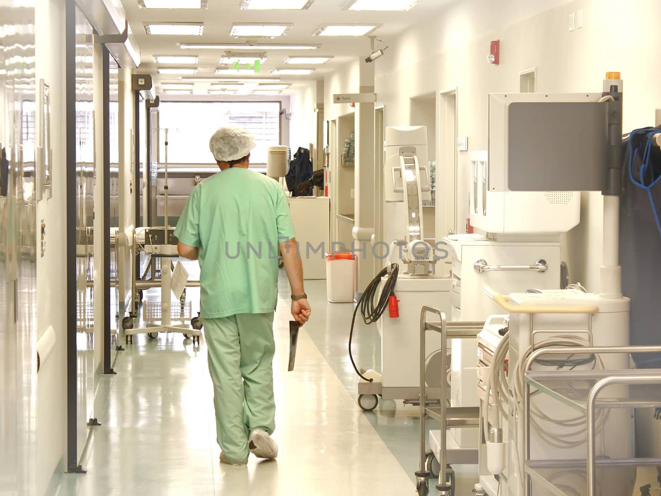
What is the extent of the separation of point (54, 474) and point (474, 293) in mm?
2339

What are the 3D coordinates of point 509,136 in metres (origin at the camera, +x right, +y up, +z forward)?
(0.63, 0.39, 3.02)

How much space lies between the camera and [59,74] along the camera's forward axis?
400 cm

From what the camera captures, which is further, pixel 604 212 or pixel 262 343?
pixel 262 343

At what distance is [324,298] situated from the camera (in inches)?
415

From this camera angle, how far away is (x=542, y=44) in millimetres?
5306

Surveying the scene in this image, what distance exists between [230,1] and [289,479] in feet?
14.5

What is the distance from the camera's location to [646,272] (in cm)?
346

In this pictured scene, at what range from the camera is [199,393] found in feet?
19.5

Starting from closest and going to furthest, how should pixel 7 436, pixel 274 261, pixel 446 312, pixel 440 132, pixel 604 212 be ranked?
1. pixel 7 436
2. pixel 604 212
3. pixel 274 261
4. pixel 446 312
5. pixel 440 132

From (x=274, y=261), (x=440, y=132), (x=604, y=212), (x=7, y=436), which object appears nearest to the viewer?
(x=7, y=436)

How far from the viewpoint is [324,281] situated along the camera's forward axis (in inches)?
477

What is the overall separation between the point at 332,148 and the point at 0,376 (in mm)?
11068

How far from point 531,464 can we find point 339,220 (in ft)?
33.5

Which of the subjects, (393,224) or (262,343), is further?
(393,224)

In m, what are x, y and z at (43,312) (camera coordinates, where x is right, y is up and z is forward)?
(-1.21, -0.27, 3.63)

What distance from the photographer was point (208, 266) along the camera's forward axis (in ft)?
14.2

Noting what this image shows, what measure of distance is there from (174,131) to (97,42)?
49.1 feet

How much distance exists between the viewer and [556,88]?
5075 millimetres

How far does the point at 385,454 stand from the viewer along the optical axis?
460 centimetres

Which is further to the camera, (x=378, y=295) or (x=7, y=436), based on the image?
(x=378, y=295)

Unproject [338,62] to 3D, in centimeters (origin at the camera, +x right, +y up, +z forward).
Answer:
(12, 263, 1214)

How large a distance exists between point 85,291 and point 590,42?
3.04 meters
